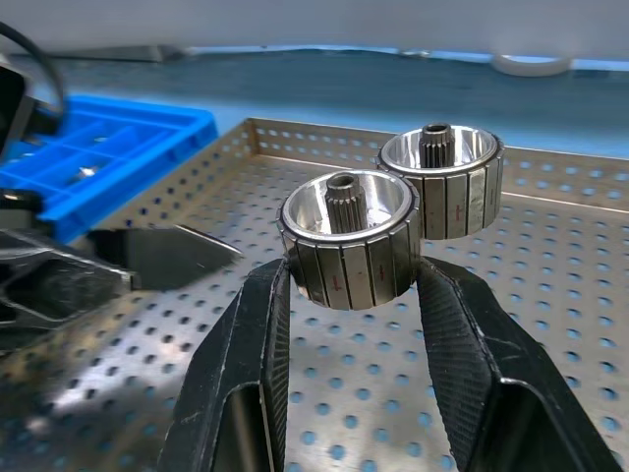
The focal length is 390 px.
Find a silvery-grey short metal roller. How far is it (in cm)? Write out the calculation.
Pixel: (453, 162)
Edges: (422, 128), (486, 226)
Span in the image = sqrt((486 - 422)^2 + (226 - 128)^2) = 117 px
Actual span ≈ 3.4 cm
Depth = focal length * actual span / span in the image = 390 * 3.4 / 117 = 11.3 cm
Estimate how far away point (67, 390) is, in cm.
20.8
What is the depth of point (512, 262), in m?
0.238
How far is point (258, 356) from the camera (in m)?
0.063
